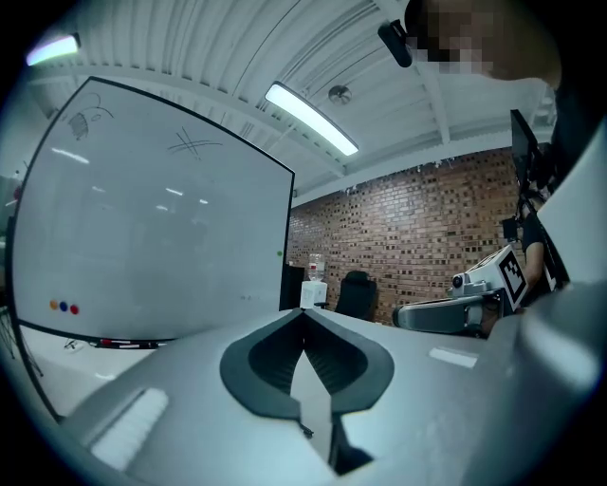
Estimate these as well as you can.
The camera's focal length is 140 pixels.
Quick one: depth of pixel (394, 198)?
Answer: The depth is 5.7 feet.
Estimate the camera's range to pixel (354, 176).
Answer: About 7.5 feet from the camera.
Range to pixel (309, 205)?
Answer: Approximately 10.1 feet.
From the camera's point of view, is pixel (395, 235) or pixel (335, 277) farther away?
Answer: My answer is pixel (335, 277).
